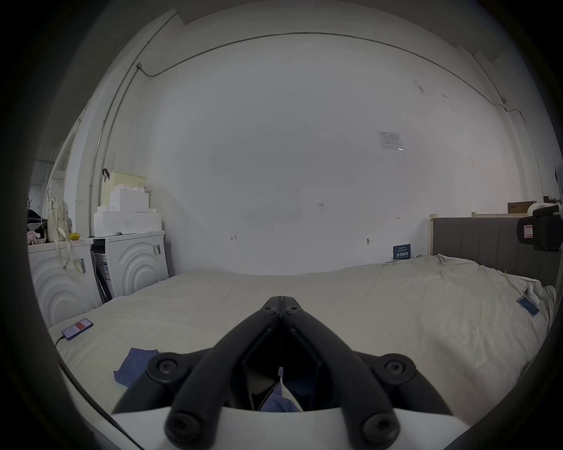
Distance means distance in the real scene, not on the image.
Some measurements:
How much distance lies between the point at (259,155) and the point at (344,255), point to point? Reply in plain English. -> Straight-line distance, the point at (259,155) to the point at (344,255): 964 millimeters.
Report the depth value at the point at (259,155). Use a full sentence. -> Looking through the camera, the point at (259,155) is about 1167 millimeters away.
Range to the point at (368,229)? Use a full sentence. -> In this image, the depth of the point at (368,229) is roughly 1111 millimeters.
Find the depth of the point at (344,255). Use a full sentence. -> The distance between the camera and the point at (344,255) comes out to 1129 millimeters.
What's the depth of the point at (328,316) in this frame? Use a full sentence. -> By my estimate, the point at (328,316) is 531 millimeters from the camera.
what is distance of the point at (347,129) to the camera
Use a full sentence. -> Measured from the camera, the point at (347,129) is 1102 millimeters away.
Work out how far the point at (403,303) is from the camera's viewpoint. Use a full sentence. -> The camera is separated from the point at (403,303) by 494 millimeters.
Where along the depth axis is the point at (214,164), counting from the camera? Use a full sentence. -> By my estimate, the point at (214,164) is 1202 millimeters from the camera.
